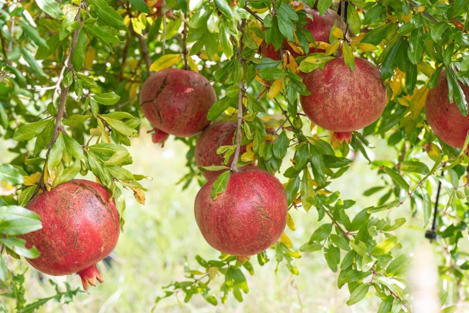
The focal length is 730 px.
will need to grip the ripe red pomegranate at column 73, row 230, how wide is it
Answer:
I'd estimate 0.088 m.
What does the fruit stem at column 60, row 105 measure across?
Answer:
I'd say 0.006 m.
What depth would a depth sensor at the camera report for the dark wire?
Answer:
I'd say 1.037 m.
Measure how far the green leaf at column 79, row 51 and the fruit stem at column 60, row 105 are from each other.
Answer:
About 0.053 m apart.
